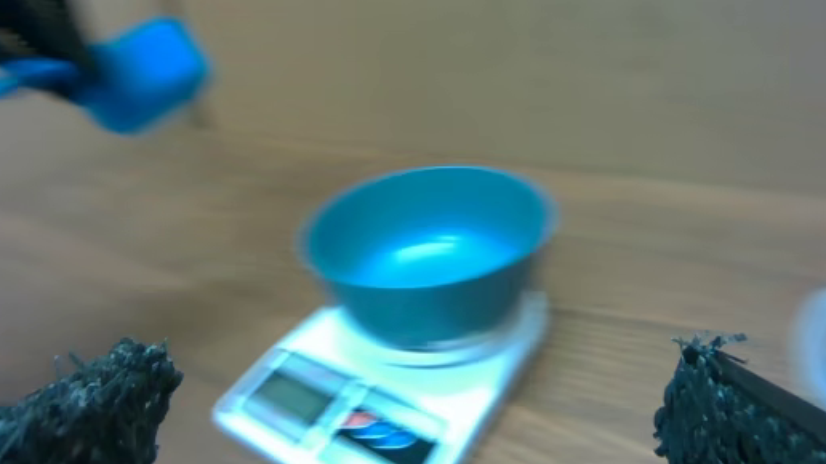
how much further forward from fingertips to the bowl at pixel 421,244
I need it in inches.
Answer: around 11.6 inches
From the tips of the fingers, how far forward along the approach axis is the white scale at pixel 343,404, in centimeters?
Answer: around 16.1 centimeters
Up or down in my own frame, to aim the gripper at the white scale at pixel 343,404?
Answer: down
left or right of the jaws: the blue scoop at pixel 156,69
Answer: left
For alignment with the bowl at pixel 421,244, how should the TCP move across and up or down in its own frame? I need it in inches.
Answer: 0.1 inches left; 6.1 inches down
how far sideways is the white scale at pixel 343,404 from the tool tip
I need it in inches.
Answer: 2.0 inches left
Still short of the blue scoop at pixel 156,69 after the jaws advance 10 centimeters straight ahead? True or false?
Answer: true
